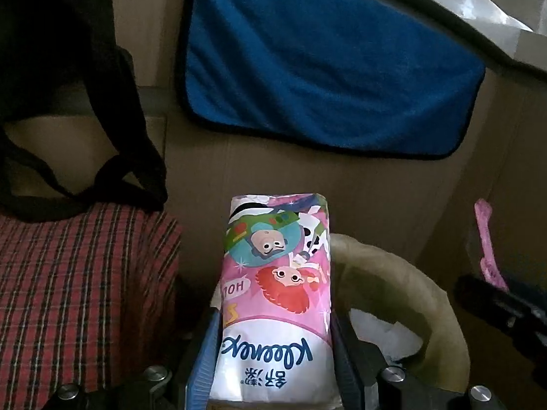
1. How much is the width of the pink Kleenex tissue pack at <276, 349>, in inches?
1.7 in
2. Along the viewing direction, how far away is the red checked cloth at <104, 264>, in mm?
225 mm
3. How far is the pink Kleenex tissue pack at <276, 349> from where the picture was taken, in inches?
4.0 in
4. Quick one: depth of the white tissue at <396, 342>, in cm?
27.0 cm
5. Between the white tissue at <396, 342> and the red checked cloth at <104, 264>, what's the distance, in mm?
280 mm
